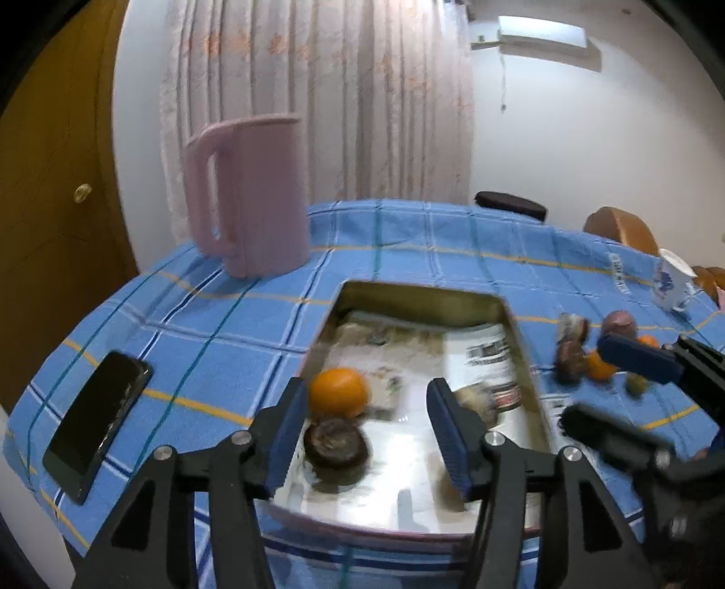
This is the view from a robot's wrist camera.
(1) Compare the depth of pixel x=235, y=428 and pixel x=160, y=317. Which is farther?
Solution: pixel x=160, y=317
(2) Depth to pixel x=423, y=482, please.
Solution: 5.5 inches
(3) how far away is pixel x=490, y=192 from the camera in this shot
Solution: 80.3 inches
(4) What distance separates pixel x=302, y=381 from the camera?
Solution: 4.5 inches
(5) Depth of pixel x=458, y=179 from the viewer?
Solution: 84.6 inches
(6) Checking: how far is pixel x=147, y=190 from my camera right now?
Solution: 24.3 inches
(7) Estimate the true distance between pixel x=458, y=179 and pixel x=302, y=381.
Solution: 98.6 inches
